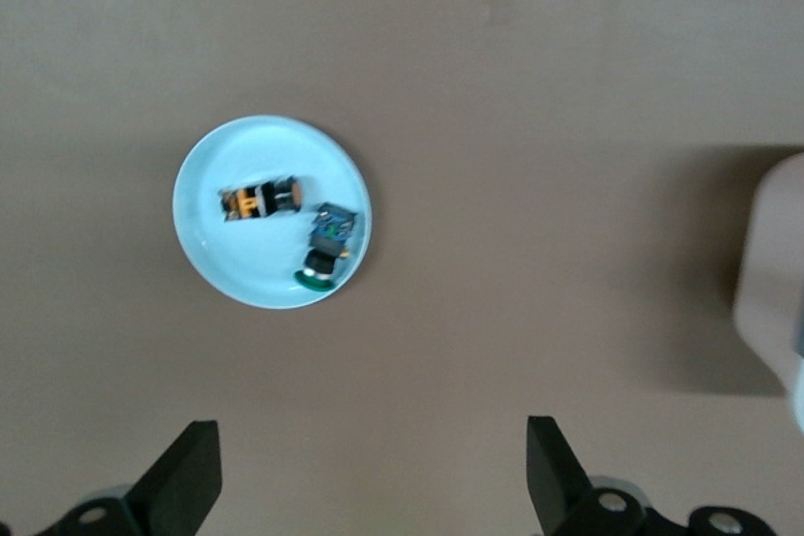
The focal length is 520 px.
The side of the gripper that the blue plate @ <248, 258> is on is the left.
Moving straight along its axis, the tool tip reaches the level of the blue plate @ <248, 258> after 34.9 centimeters.
